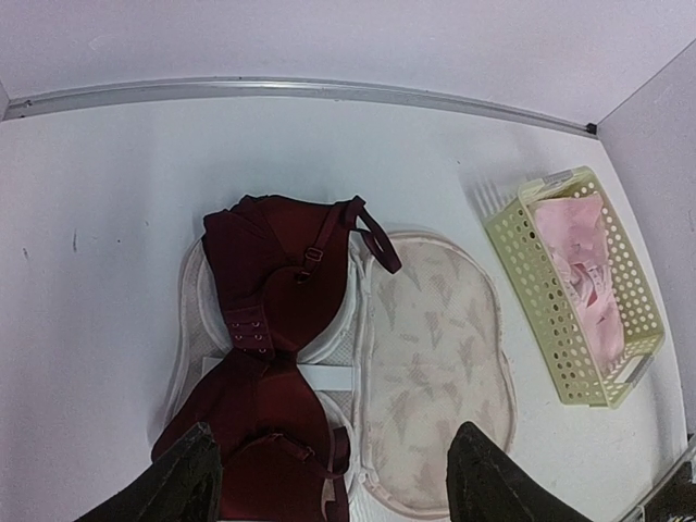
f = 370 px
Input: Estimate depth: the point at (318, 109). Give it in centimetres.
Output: 45.8 cm
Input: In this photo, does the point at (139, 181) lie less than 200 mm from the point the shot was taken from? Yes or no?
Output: no
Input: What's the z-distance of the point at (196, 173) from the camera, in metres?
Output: 0.378 m
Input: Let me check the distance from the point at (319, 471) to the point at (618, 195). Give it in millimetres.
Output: 745 mm
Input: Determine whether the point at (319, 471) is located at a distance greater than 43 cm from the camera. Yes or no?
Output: no
